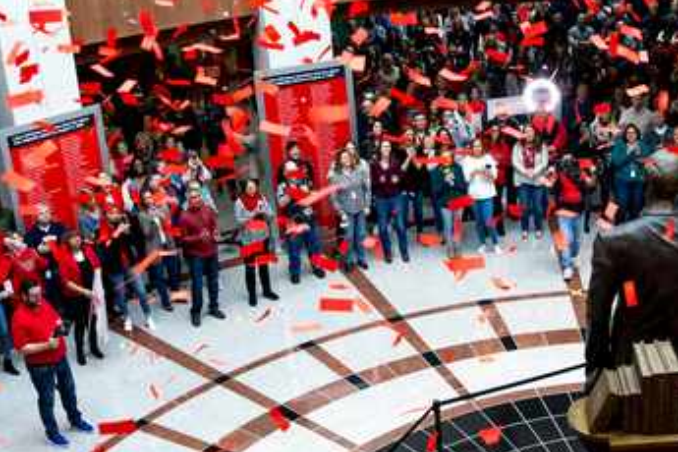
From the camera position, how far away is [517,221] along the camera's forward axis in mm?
13353

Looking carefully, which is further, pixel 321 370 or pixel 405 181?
pixel 405 181

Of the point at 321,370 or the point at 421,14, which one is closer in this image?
the point at 321,370

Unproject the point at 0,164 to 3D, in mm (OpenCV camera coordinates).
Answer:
(-3474, -646, 12261)

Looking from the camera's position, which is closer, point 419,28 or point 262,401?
point 262,401

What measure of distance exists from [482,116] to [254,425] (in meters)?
5.37

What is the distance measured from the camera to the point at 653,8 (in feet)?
59.4

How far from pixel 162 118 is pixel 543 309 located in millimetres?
7765

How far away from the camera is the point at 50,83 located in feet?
40.4

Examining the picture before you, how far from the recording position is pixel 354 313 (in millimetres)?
11748

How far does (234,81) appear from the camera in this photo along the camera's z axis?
18125mm

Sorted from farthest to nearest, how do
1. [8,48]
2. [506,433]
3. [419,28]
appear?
1. [419,28]
2. [8,48]
3. [506,433]

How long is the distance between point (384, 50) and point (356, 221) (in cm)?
624

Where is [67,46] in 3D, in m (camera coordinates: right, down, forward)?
(-2.83, -1.89, 12.36)

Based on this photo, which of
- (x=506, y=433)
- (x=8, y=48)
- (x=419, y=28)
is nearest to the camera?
(x=506, y=433)

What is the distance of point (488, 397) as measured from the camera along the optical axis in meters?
9.82

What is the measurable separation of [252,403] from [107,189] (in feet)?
11.0

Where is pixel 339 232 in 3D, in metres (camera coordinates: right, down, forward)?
(0.01, 0.07, 12.96)

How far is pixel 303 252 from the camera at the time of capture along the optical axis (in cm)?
1316

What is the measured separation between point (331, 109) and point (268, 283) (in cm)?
240

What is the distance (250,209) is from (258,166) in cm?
245

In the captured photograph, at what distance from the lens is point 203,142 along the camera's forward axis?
17.5 meters

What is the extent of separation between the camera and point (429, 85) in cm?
1604
